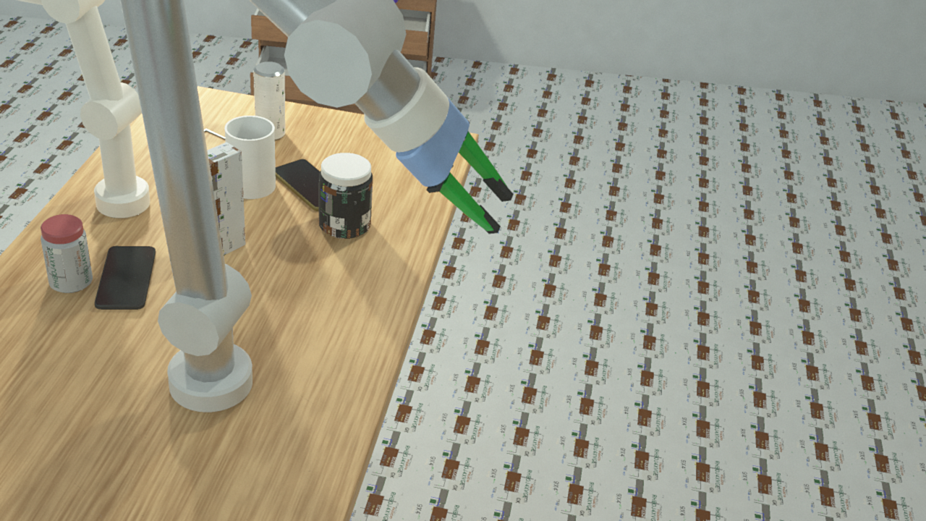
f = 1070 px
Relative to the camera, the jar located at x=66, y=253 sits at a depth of 4.9 feet.
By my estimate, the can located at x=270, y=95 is 6.1 feet from the camera.
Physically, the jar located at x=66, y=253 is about 0.4 feet in length.
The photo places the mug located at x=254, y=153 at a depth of 5.6 feet.
